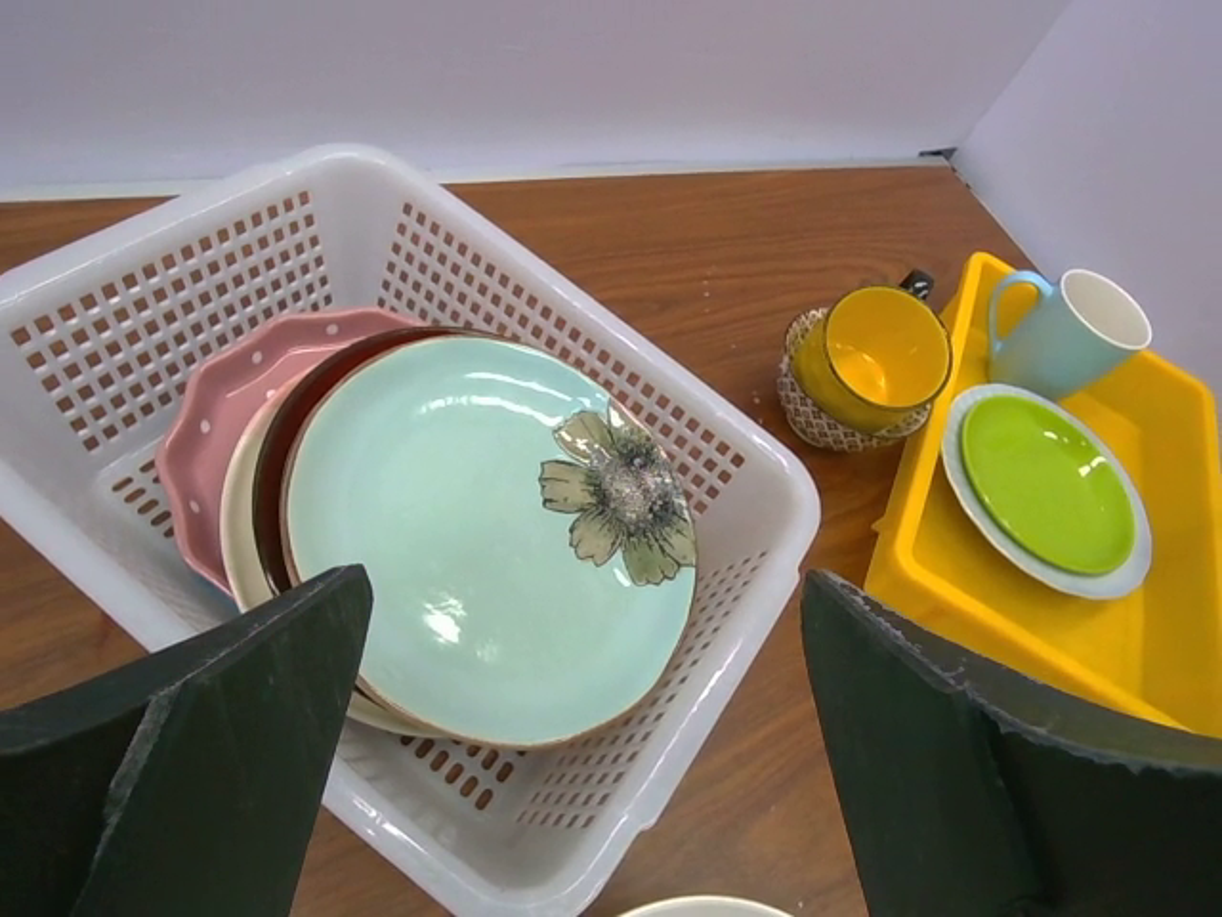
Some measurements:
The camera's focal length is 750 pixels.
1. Would you mind estimating how wide the yellow mug is?
101 millimeters.
2. which one closer to camera, the pink dotted plate at 226,390 or the yellow mug?
The pink dotted plate.
